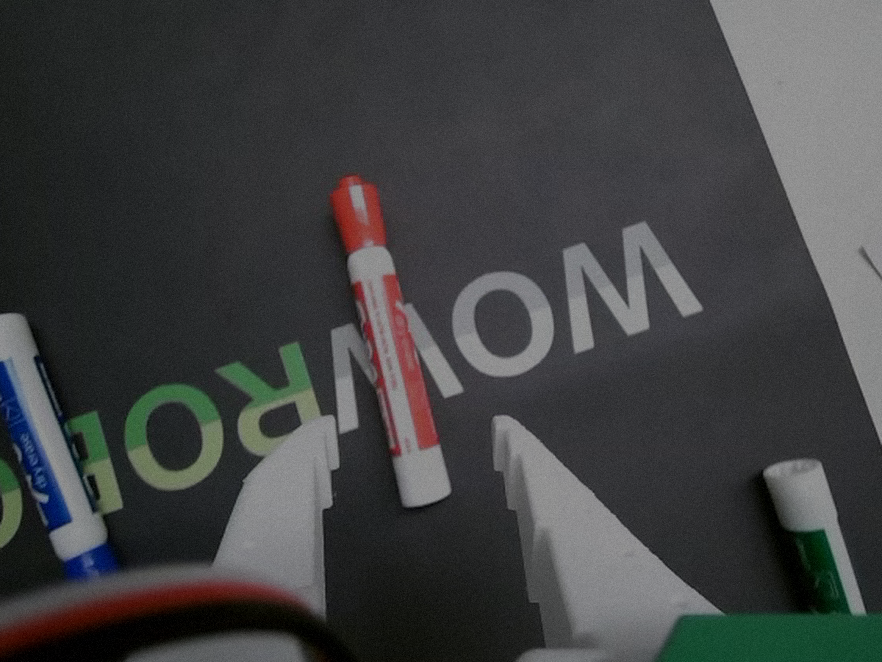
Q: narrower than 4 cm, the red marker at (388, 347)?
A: Yes.
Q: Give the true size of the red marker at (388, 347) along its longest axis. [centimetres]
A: Somewhere around 14.6 cm.
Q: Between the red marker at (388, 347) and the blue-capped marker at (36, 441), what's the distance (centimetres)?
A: Estimated: 15.7 cm.
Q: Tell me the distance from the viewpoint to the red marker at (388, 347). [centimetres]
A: About 16.3 cm.
